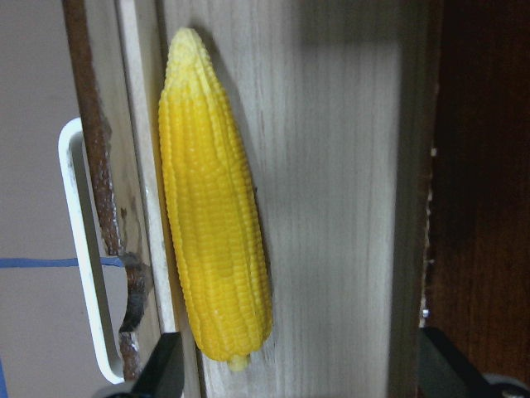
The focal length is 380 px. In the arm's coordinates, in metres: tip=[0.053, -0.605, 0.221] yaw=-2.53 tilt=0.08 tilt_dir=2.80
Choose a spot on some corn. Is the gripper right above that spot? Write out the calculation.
Corn: pixel (212, 213)
Where the gripper would land: (285, 285)
Offset right in the picture ~ -0.035 m
Offset up in the picture ~ 0.049 m
Picture right, in the arm's axes = (cos(yaw), sin(yaw)) = (cos(-2.53), sin(-2.53)) = (-0.819, -0.574)
Picture up, in the arm's axes = (-sin(yaw), cos(yaw)) = (0.574, -0.819)
Move = offset right * picture right + offset up * picture up = -0.035 * (-0.819, -0.574) + 0.049 * (0.574, -0.819) = (0.057, -0.020) m
New position = tip + move = (0.053, -0.605) + (0.057, -0.020) = (0.110, -0.625) m
Length of the move = sqrt(0.057**2 + (-0.020)**2) = 0.060 m
Lined up (within 0.02 m)? 0.060 >= 0.02, so no
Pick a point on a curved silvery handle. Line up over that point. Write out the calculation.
Curved silvery handle: pixel (70, 140)
Where the gripper would land: (285, 285)
Offset right in the picture ~ -0.115 m
Offset up in the picture ~ 0.082 m
Picture right, in the arm's axes = (cos(yaw), sin(yaw)) = (cos(-2.53), sin(-2.53)) = (-0.819, -0.574)
Picture up, in the arm's axes = (-sin(yaw), cos(yaw)) = (0.574, -0.819)
Move = offset right * picture right + offset up * picture up = -0.115 * (-0.819, -0.574) + 0.082 * (0.574, -0.819) = (0.141, -0.001) m
New position = tip + move = (0.053, -0.605) + (0.141, -0.001) = (0.194, -0.606) m
Length of the move = sqrt(0.141**2 + (-0.001)**2) = 0.141 m
Already lined up (within 0.02 m)? 0.141 >= 0.02, so no
